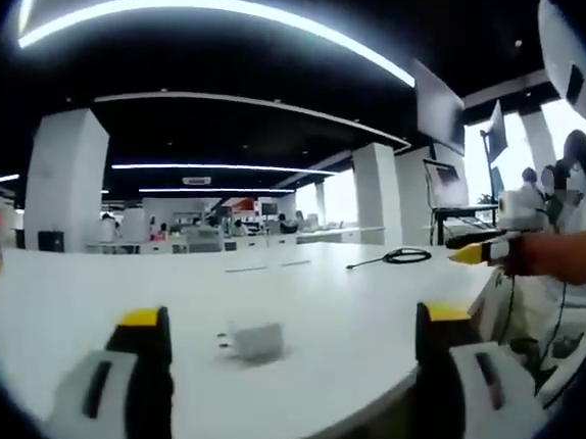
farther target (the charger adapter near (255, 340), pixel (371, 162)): pixel (371, 162)
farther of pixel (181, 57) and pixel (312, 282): pixel (181, 57)
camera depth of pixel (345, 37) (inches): 57.9
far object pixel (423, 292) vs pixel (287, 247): pixel (287, 247)
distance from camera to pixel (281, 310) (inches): 12.2
